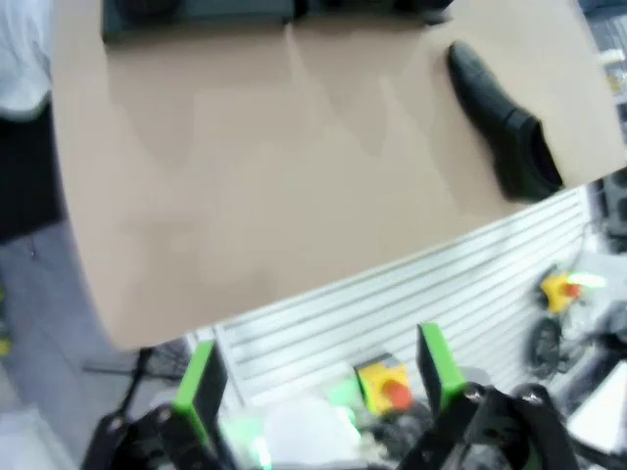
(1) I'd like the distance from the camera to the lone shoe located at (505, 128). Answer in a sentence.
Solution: The camera is separated from the lone shoe located at (505, 128) by 0.436 meters.
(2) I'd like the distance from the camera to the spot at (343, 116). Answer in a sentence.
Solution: The camera is separated from the spot at (343, 116) by 0.421 meters.
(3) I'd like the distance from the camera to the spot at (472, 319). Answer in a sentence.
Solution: The camera is separated from the spot at (472, 319) by 0.674 meters.
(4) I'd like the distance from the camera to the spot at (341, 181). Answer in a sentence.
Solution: The camera is separated from the spot at (341, 181) by 0.423 meters.
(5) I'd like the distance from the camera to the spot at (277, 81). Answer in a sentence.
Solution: The camera is separated from the spot at (277, 81) by 0.394 meters.
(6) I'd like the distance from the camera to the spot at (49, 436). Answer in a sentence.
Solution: The camera is separated from the spot at (49, 436) by 1.026 meters.
